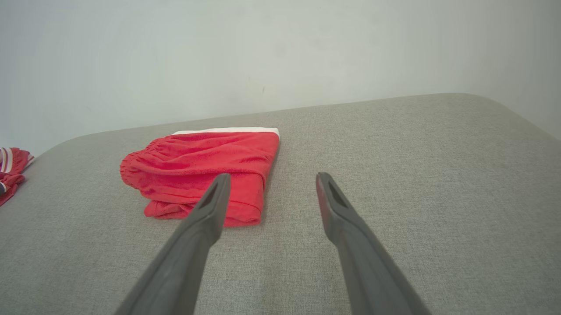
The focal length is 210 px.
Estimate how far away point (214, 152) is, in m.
0.250
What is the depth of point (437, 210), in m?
0.207
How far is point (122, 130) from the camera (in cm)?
51.9
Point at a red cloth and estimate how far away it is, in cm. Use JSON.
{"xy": [172, 169], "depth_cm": 23.5}
